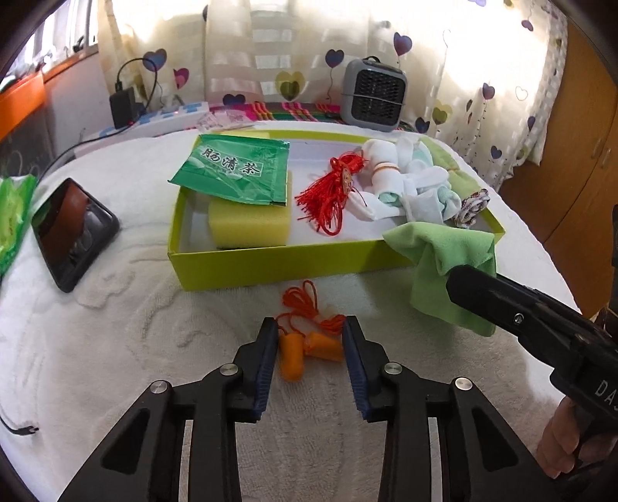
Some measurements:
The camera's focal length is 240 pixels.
What distance is there between the spot at pixel column 327, row 73 and the spot at pixel column 334, row 373, in millimeters? Tell me briefly.
Answer: Around 519 millimeters.
please estimate depth for the spot at pixel column 179, row 376
Report lengths in millimeters. Answer in a sentence.
Answer: The depth is 101 millimeters.
What is the distance between the spot at pixel column 179, row 376 and the spot at pixel column 349, row 120, measured point to point, in millimeters? Tell me briefly.
Answer: Around 428 millimeters, point to point.
what is distance of the spot at pixel column 334, row 373 to the camera
Report lengths in millimeters. Answer in a sentence.
Answer: That's 118 millimeters.
